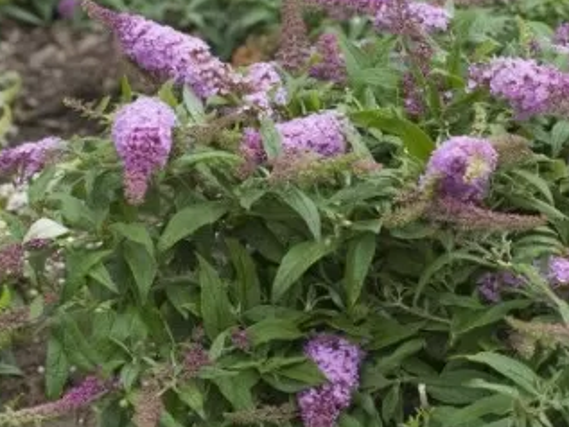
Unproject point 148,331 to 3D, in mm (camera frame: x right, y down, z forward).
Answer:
(-259, 224, 3660)

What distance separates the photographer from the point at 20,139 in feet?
19.8

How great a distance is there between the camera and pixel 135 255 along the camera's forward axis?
3.62 metres

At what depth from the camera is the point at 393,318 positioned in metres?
3.79

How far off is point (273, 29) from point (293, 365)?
2.24 m

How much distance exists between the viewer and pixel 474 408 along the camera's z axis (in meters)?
3.57

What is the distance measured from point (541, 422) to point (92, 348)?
0.86 m

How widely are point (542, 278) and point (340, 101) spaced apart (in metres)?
0.62

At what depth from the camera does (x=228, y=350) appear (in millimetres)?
3672

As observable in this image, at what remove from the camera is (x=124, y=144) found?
3445 millimetres

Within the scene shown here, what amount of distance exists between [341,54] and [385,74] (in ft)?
0.70

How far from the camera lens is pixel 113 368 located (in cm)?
361

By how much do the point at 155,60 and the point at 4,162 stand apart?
0.37 metres

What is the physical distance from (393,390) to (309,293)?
0.25 m

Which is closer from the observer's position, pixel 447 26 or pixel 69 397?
pixel 69 397

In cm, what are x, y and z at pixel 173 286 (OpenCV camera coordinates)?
(-22, 14, 372)

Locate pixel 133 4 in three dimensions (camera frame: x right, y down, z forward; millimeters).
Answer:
(-477, -662, 6070)

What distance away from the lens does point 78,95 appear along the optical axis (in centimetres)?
626

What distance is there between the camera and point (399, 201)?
3576 mm
